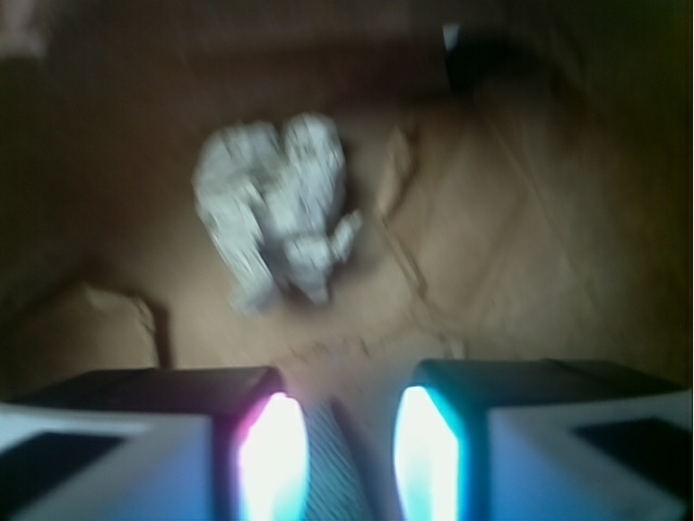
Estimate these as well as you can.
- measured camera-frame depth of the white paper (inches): 4.7
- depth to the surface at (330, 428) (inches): 5.0
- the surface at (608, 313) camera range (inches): 4.5
